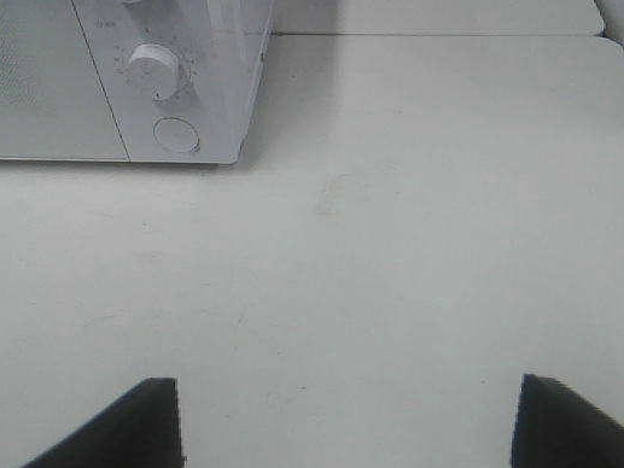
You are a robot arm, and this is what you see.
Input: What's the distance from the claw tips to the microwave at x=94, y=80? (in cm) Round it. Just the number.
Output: 43
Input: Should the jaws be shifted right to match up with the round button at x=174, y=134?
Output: no
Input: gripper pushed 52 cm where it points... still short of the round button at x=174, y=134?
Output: no
